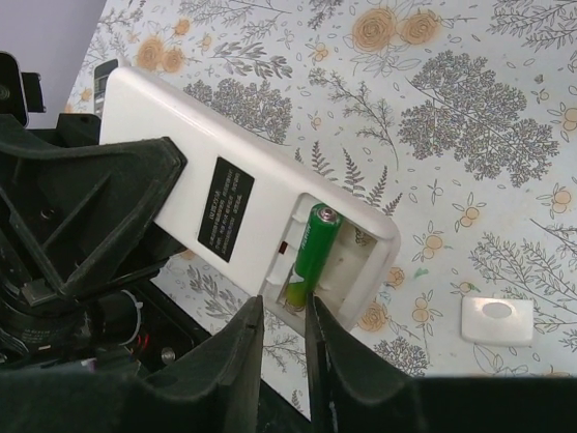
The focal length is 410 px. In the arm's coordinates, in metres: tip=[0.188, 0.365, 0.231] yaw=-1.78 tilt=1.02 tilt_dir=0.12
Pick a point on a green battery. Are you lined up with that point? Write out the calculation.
Green battery: at (314, 249)
Spot straight below the gripper: (284, 305)
Offset right in the image: about 0.018 m
Offset up in the image: about 0.019 m
Image right, in the arm's axes = (cos(yaw), sin(yaw)) = (cos(-1.78), sin(-1.78)) = (-0.208, -0.978)
Image up, in the arm's axes = (-sin(yaw), cos(yaw)) = (0.978, -0.208)
Move = offset right * image right + offset up * image up = 0.018 * (-0.208, -0.978) + 0.019 * (0.978, -0.208) = (0.015, -0.022) m
Goal = tip + move = (0.188, 0.365) + (0.015, -0.022) = (0.203, 0.343) m
Length of the move = sqrt(0.015^2 + (-0.022)^2) = 0.027 m
Lined up (within 0.02 m)? 0.027 >= 0.02, so no
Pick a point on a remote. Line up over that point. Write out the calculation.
Remote: at (169, 120)
Spot straight below the gripper: (284, 305)
Offset right in the image: about -0.034 m
Offset up in the image: about 0.066 m
Image right, in the arm's axes = (cos(yaw), sin(yaw)) = (cos(-1.78), sin(-1.78)) = (-0.208, -0.978)
Image up, in the arm's axes = (-sin(yaw), cos(yaw)) = (0.978, -0.208)
Move = offset right * image right + offset up * image up = -0.034 * (-0.208, -0.978) + 0.066 * (0.978, -0.208) = (0.072, 0.020) m
Goal = tip + move = (0.188, 0.365) + (0.072, 0.020) = (0.260, 0.385) m
Length of the move = sqrt(0.072^2 + 0.020^2) = 0.075 m
Lined up before the move (within 0.02 m)? 0.075 >= 0.02, so no
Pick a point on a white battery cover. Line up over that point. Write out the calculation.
White battery cover: at (496, 320)
Spot straight below the gripper: (284, 305)
Offset right in the image: about 0.066 m
Offset up in the image: about -0.021 m
Image right, in the arm's axes = (cos(yaw), sin(yaw)) = (cos(-1.78), sin(-1.78)) = (-0.208, -0.978)
Image up, in the arm's axes = (-sin(yaw), cos(yaw)) = (0.978, -0.208)
Move = offset right * image right + offset up * image up = 0.066 * (-0.208, -0.978) + (-0.021) * (0.978, -0.208) = (-0.034, -0.060) m
Goal = tip + move = (0.188, 0.365) + (-0.034, -0.060) = (0.154, 0.305) m
Length of the move = sqrt((-0.034)^2 + (-0.060)^2) = 0.069 m
Lined up before the move (within 0.02 m)? 0.069 >= 0.02, so no
